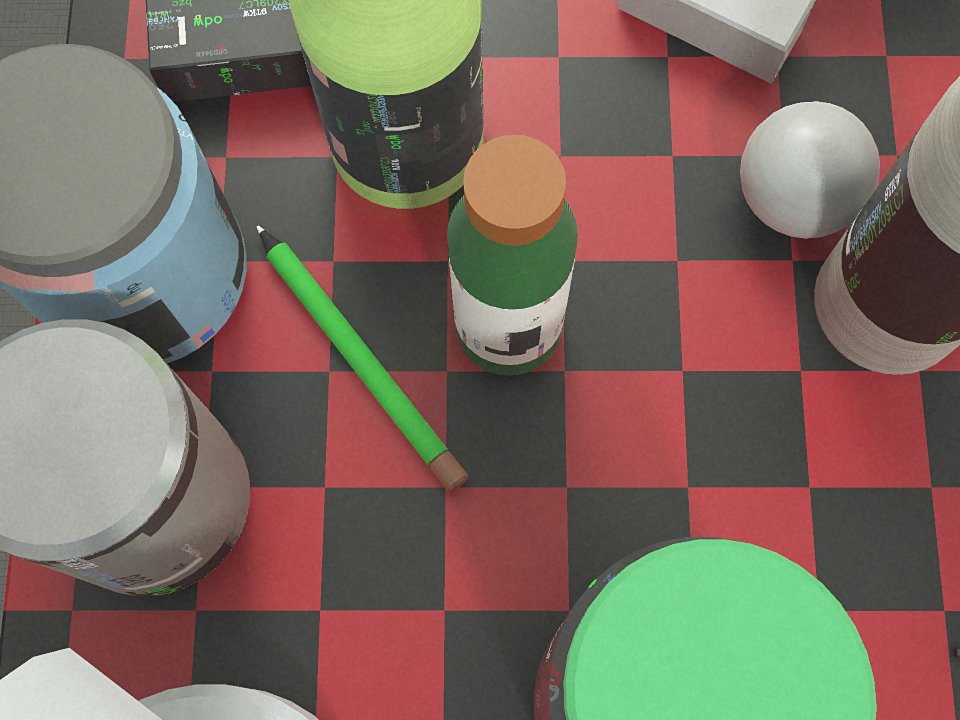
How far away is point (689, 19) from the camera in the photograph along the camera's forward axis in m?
0.506

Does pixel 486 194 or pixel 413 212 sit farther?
pixel 413 212

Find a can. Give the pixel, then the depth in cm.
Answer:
(112,462), 36.1 cm

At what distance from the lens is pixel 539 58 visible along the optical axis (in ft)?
1.712

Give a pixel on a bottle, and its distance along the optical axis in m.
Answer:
(511,255), 0.376 m

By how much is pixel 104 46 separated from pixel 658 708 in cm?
37.5

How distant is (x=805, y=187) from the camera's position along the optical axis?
0.454m

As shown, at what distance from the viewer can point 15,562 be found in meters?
0.463

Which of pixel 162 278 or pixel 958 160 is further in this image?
pixel 162 278

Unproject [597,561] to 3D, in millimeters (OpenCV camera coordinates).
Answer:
(44, 75, 461)

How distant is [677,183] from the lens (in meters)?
0.505

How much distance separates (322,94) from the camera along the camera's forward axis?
0.435 meters

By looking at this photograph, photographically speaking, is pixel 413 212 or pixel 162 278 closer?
pixel 162 278

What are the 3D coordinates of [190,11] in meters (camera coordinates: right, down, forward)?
(-0.117, -0.141, 0.498)

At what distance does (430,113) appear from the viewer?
43.1cm

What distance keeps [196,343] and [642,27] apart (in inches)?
9.05

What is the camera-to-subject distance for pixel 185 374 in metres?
0.483

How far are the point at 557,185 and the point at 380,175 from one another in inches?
5.17

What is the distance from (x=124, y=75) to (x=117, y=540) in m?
0.149
